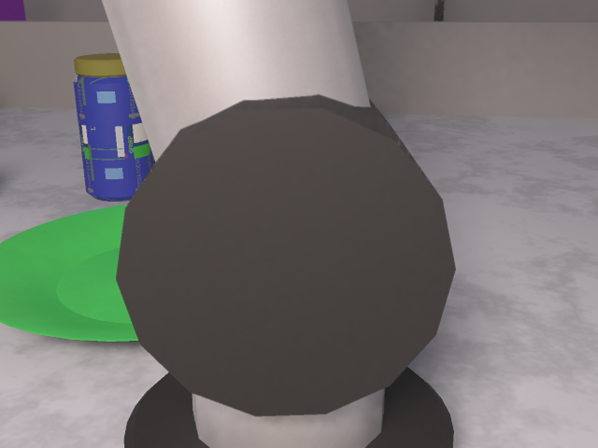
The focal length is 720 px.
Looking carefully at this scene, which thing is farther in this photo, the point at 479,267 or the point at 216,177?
the point at 479,267

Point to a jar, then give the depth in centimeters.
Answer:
[109, 129], 65.2 centimeters

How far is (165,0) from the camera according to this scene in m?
0.21

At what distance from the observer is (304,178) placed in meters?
0.21

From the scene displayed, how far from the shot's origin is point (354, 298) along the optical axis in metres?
0.22

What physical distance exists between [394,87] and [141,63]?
2.866 ft

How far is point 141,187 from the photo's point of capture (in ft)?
0.67

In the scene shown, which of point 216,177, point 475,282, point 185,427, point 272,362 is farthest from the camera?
point 475,282

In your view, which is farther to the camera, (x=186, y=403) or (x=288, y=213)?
(x=186, y=403)

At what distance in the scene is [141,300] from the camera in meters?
0.22

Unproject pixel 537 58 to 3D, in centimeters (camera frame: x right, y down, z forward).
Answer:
(33.8, -23.4, 101.6)

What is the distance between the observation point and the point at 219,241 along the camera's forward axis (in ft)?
0.69

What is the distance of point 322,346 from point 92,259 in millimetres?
349

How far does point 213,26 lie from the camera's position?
207 mm

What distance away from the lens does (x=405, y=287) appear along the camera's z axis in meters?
0.22

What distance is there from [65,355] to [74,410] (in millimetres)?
58

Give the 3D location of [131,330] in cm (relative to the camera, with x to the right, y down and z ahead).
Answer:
(-9.6, 6.1, 41.1)

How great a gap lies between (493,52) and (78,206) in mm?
640
